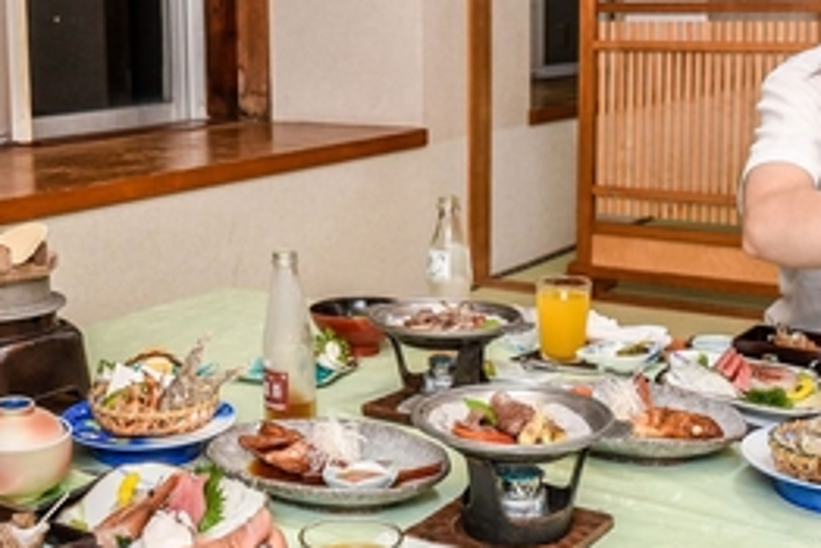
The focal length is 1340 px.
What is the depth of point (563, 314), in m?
1.77
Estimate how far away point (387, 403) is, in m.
1.66
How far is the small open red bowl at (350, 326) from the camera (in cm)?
194.0
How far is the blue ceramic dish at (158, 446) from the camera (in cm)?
150.9
